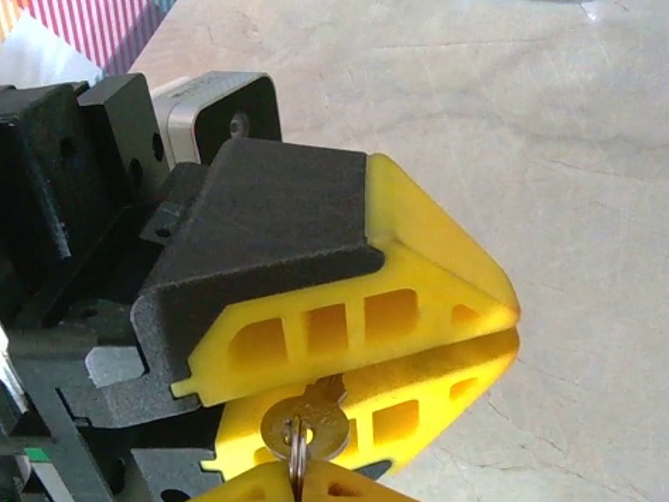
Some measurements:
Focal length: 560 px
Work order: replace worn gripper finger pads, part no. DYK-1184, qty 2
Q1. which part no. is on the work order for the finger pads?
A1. DYK-1184

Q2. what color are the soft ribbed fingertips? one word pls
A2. Yellow

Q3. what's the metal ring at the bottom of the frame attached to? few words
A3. The head of a key

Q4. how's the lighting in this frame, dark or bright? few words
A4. Bright, daylight-like

Q5. Camera distance of the small silver key at pixel x=304, y=433, in inches? Number only.
A5. 3.8

